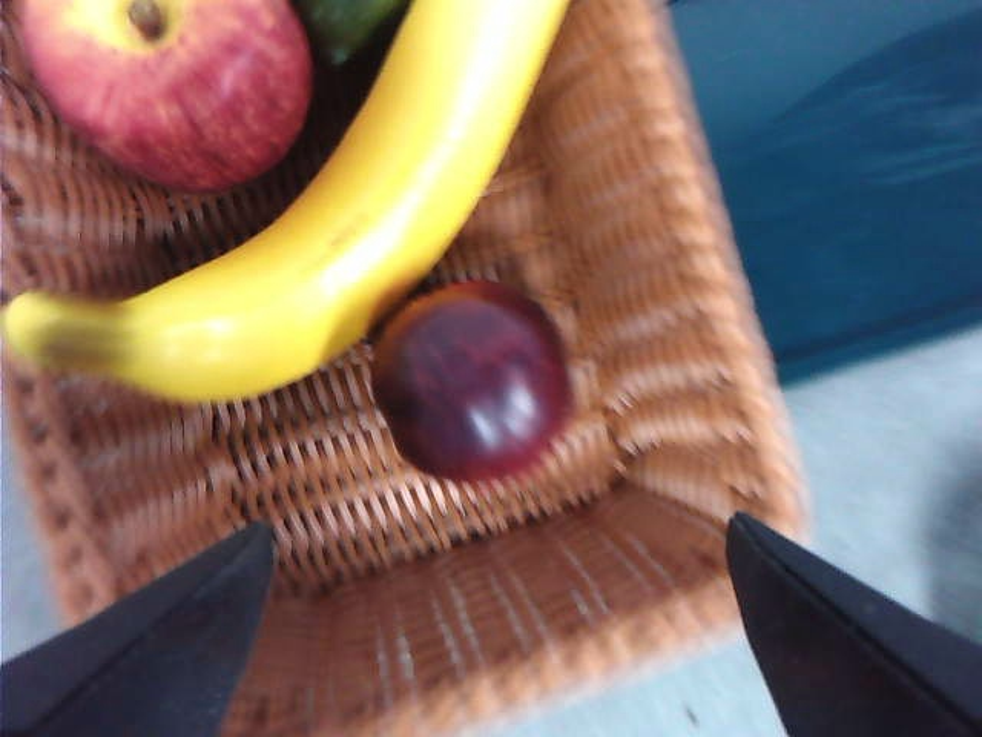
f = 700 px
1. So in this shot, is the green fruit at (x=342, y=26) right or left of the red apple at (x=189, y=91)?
right
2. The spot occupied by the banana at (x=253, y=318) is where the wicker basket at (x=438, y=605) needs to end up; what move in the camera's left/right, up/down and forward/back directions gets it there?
left 47 millimetres, up 87 millimetres and back 29 millimetres
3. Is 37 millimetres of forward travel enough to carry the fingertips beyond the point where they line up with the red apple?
no
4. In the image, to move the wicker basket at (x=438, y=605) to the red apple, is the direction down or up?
up
